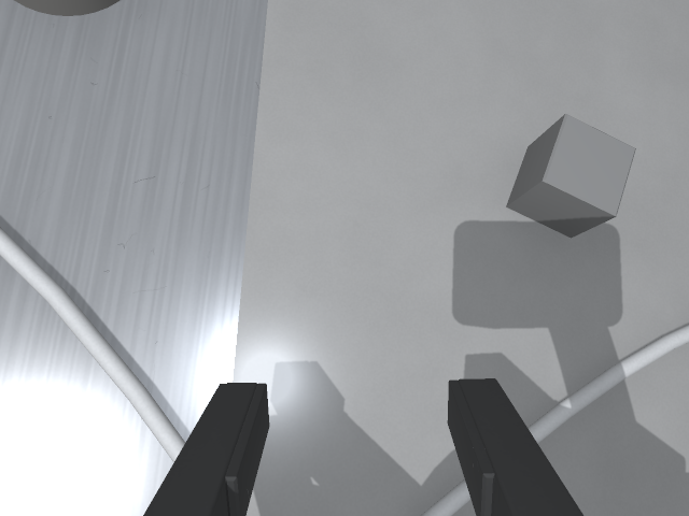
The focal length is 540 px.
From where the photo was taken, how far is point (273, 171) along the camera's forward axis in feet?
0.555

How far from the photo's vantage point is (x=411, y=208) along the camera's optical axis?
174mm

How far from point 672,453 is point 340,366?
10.9 cm

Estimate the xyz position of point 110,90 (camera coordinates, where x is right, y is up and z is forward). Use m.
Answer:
(-0.073, 0.053, 0.168)

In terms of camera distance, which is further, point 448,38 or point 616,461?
point 448,38

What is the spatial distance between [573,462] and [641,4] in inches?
6.92

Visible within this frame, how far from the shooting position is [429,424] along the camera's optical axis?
0.158 meters

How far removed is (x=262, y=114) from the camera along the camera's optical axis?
0.173 metres

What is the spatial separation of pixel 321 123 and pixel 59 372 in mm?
107

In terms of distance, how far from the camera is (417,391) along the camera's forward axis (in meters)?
0.160

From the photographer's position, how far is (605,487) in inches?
6.41

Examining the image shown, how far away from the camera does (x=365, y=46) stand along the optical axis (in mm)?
185

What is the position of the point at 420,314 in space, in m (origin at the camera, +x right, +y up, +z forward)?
(0.024, -0.018, 0.166)

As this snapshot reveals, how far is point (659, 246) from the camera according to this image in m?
0.186

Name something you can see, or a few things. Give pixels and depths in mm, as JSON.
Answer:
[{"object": "block", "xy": [572, 177], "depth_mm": 158}]

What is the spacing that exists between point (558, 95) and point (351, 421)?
0.448ft

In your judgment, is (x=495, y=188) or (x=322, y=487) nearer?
(x=322, y=487)
